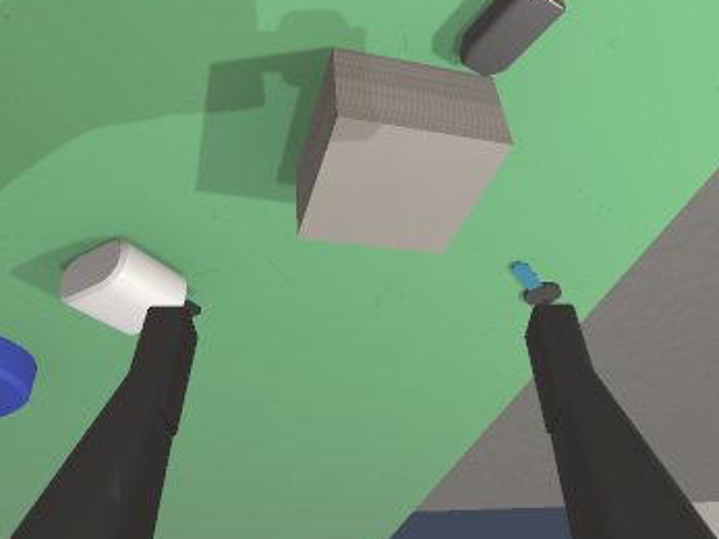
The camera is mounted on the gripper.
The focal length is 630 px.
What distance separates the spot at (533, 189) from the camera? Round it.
28 cm

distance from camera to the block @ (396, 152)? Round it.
20 cm

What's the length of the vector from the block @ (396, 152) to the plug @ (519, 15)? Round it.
6 cm

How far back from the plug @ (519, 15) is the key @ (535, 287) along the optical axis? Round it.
15 cm

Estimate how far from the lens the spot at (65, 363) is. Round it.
38 cm

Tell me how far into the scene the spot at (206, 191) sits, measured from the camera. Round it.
27 cm

